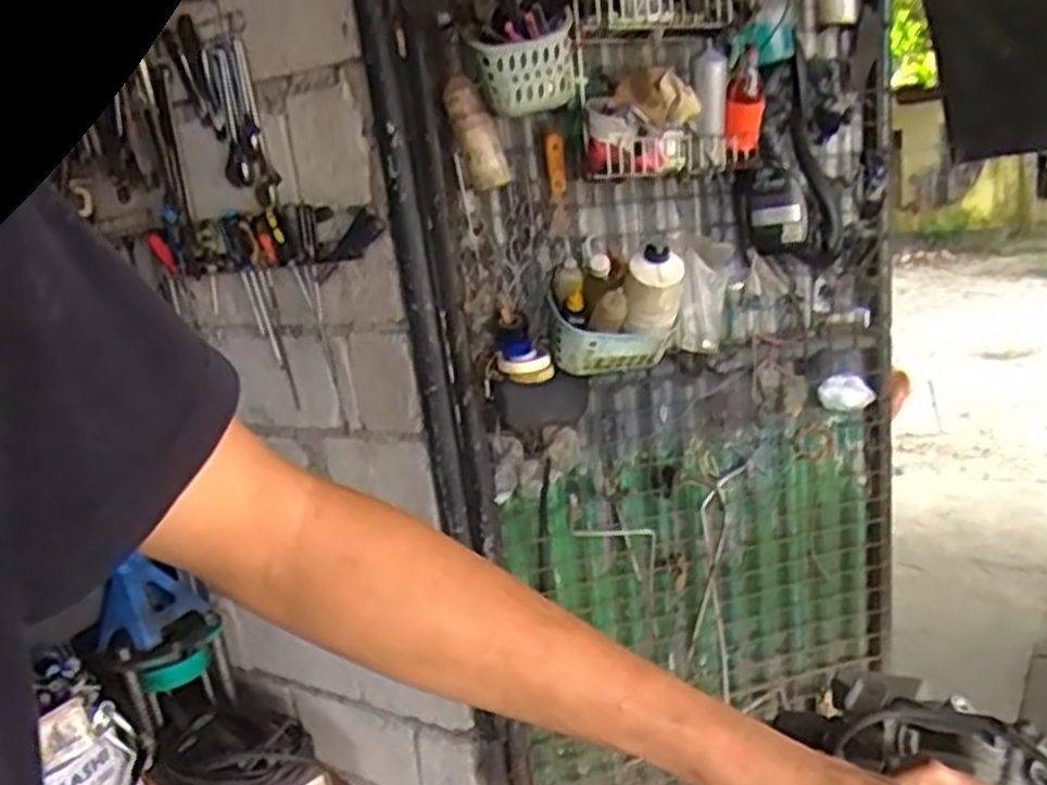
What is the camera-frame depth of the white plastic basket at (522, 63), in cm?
133.2
